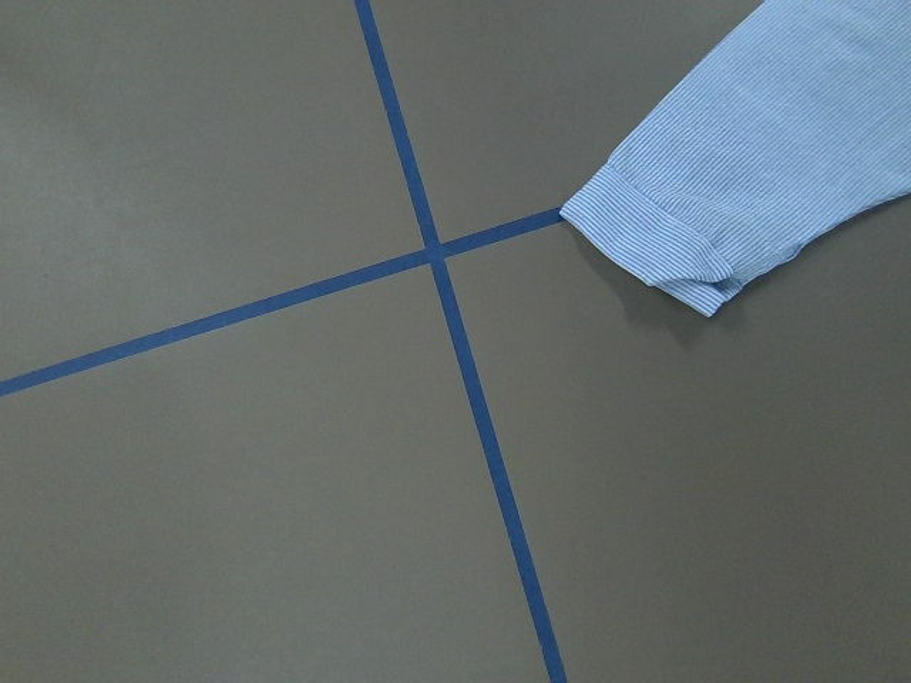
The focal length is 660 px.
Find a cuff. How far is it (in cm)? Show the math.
Position in the image: (672, 256)
Opposite edges: (580, 190), (727, 299)
Span in pixels = √((727 − 580)² + (299 − 190)²) = 183 px
Real span ≈ 11.1 cm
Distance from the camera = focal length × real span / span in pixels = 660 × 11.1 / 183 = 40.0 cm
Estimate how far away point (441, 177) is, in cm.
43.5
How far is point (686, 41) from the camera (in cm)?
42.5
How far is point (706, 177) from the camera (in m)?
0.413
